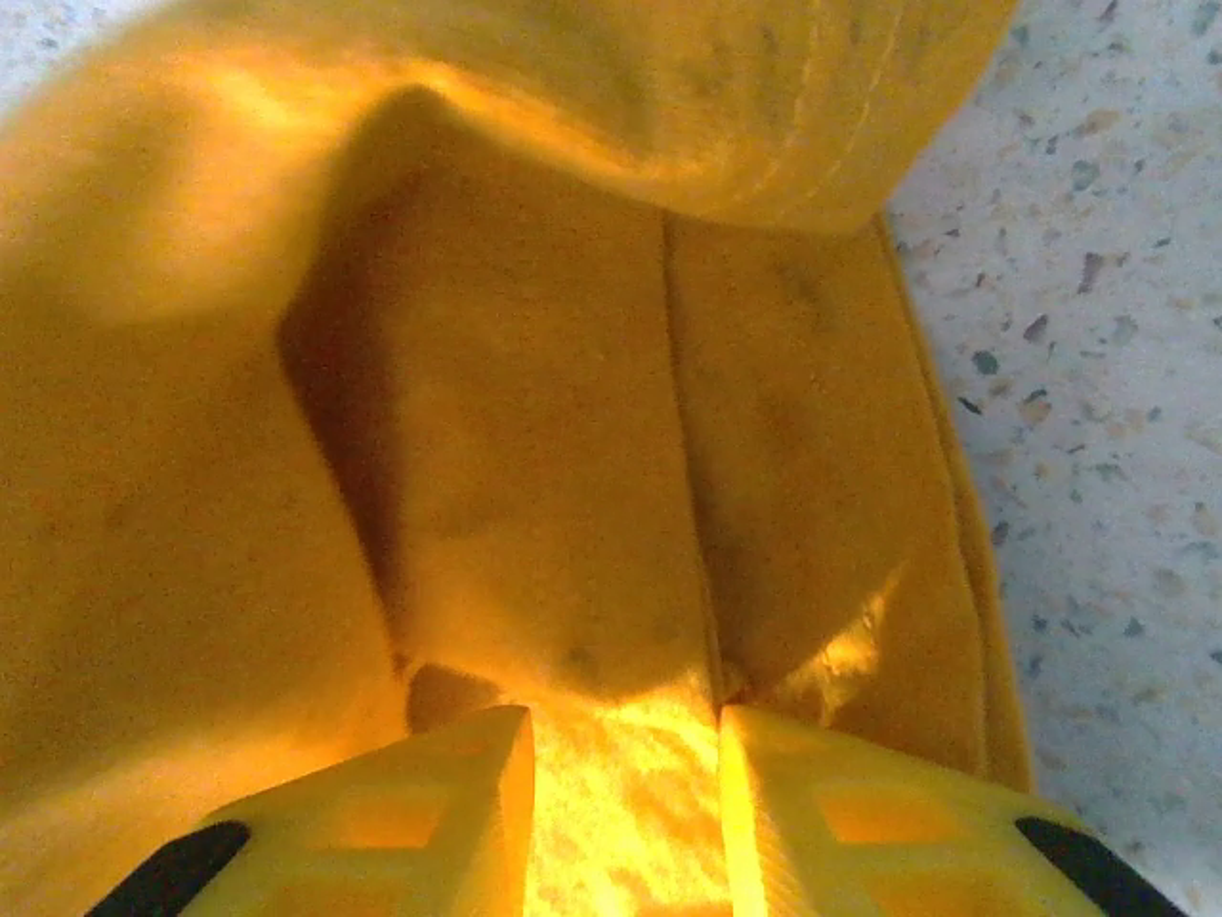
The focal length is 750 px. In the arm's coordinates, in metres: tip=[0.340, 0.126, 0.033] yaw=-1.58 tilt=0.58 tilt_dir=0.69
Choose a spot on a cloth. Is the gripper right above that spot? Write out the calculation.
Cloth: pixel (464, 362)
Where the gripper would land: (663, 707)
Error right in the picture ≈ -0.032 m
Error up in the picture ≈ 0.051 m
Picture right, in the arm's axes = (cos(yaw), sin(yaw)) = (cos(-1.58), sin(-1.58)) = (-0.009, -1.000)
Picture up, in the arm's axes = (-sin(yaw), cos(yaw)) = (1.000, -0.009)
Move = error right × picture right + error up × picture up = -0.032 × (-0.009, -1.000) + 0.051 × (1.000, -0.009) = (0.051, 0.032) m
Target = tip + move = (0.340, 0.126) + (0.051, 0.032) = (0.391, 0.158) m
Distance to move = √(0.051² + 0.032²) = 0.060 m
Lined up (within 0.02 m)? 0.060 ≥ 0.02, so no
